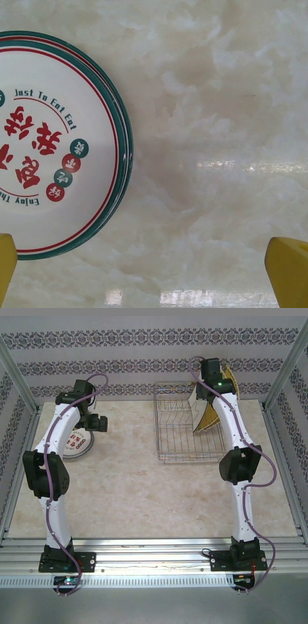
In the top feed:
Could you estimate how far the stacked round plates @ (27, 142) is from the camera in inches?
around 8.6 in
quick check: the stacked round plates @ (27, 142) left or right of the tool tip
left
